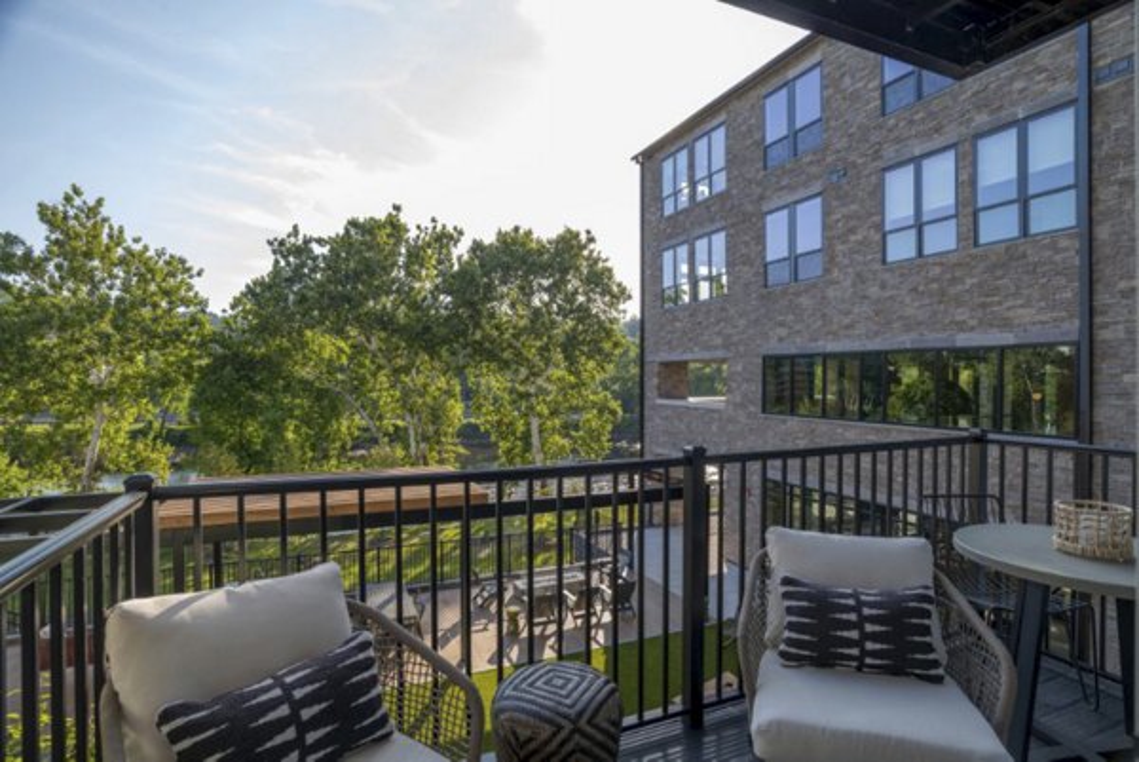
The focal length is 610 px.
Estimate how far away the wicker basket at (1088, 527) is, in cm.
205.7
